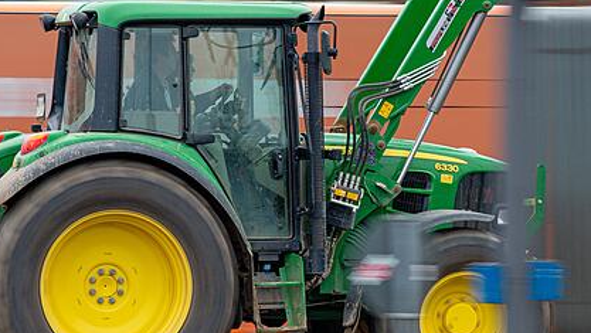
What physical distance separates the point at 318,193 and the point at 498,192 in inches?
88.5

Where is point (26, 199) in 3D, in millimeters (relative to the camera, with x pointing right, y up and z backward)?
(-1702, -206, -23107)

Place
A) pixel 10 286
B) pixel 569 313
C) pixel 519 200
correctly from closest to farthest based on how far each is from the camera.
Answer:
pixel 519 200
pixel 10 286
pixel 569 313

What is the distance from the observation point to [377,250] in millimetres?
19186

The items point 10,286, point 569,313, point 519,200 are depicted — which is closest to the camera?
point 519,200

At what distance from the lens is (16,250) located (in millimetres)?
22812

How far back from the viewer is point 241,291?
2352cm

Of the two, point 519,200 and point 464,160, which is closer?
point 519,200

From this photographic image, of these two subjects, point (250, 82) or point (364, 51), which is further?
point (364, 51)

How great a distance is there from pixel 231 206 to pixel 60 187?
3.93 feet

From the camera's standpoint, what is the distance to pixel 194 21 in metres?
23.8

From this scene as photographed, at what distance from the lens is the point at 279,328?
23504 millimetres

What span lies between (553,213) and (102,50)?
736cm

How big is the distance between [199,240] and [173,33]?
64.5 inches

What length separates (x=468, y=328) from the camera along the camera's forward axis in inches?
945

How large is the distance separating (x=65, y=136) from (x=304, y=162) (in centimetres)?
164

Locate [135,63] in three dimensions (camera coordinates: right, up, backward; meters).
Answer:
(-1.04, 0.67, -23.80)

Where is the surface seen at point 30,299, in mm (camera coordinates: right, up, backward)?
(-1648, -829, -22734)

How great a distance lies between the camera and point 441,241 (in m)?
23.9

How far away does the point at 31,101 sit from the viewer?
3081 cm

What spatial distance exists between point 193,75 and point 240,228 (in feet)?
3.85

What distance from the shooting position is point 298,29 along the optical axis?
2420 cm

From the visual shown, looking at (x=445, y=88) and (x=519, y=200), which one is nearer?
(x=519, y=200)
